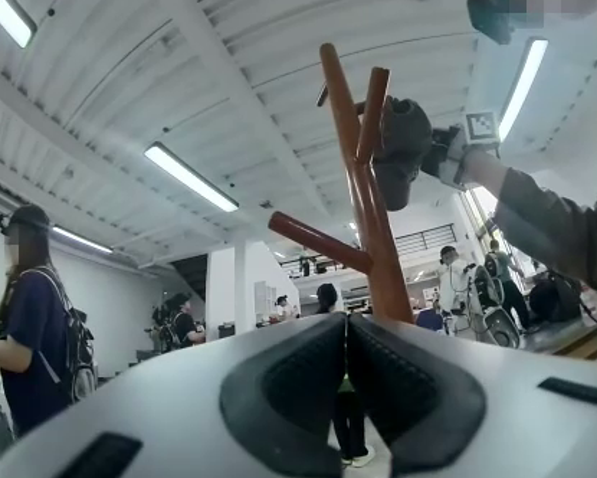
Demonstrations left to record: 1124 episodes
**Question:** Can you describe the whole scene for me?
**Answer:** This is a large indoor room with a white ceiling and long light fixtures, seen from low down past two black gripper fingers. A reddish-brown stand with branches rises in the middle, and an arm reaches in from the right beside a dark cap-like item. Several people are around the room, some of them wearing backpacks.

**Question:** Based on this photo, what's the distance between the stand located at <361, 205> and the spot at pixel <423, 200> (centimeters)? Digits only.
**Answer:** 350

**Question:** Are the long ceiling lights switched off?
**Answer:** No, they are lit.

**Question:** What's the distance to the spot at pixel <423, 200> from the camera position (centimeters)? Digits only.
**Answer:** 307

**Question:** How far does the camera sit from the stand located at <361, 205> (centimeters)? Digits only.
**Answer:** 20

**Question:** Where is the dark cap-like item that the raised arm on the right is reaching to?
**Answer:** It is next to the upper branches of the brown branching stand.

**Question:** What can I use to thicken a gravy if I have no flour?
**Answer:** Cornstarch mixed with cold water.

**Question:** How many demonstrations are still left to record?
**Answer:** There are 1124 episodes left to record.

